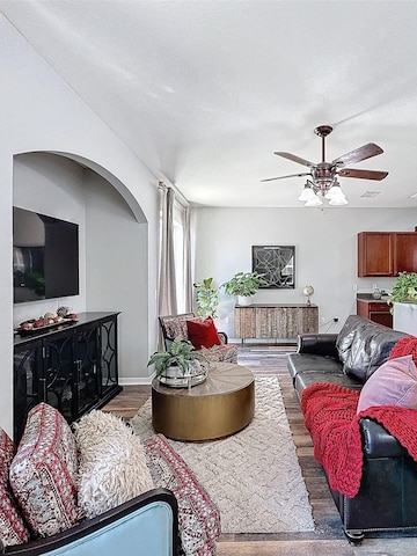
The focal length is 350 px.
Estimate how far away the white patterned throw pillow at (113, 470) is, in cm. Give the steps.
Edge pixels: (95, 410), (95, 516)
Actual size ≈ 39.1 cm
Apparent size = 516 - 410 = 106 px
Distance from the camera = focal length * actual size / apparent size = 350 * 39.1 / 106 = 129.1 cm
